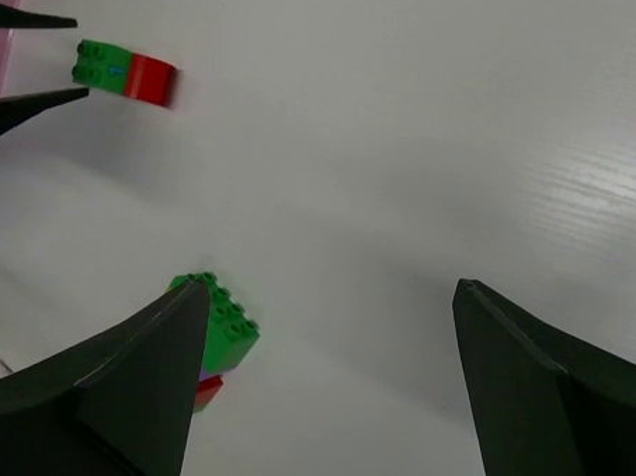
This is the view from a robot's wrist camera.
measured depth of the spot at [371, 284]	34.0 cm.
farther one between the spot at [170, 266] and the spot at [485, 249]	The spot at [170, 266].
distant one of the spot at [9, 302], the spot at [223, 94]	The spot at [9, 302].
less depth (the spot at [305, 0] vs the spot at [24, 193])	The spot at [305, 0].
est. distance the spot at [9, 302] to the spot at [170, 266]	20.4 cm.
